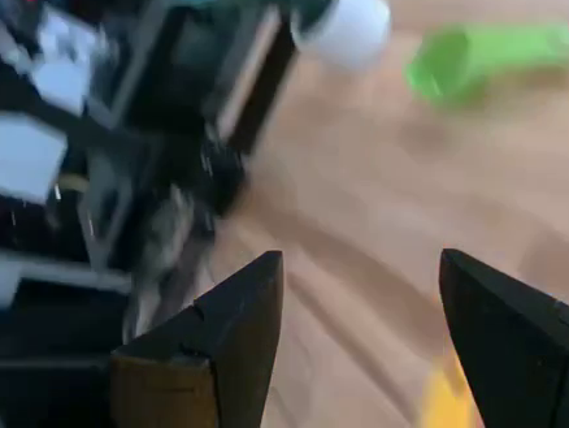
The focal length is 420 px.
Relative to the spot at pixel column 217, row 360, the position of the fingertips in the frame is higher.
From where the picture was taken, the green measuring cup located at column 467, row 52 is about 35.2 cm away.
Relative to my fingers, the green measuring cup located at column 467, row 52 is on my right.
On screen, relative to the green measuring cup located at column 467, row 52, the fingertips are lower.
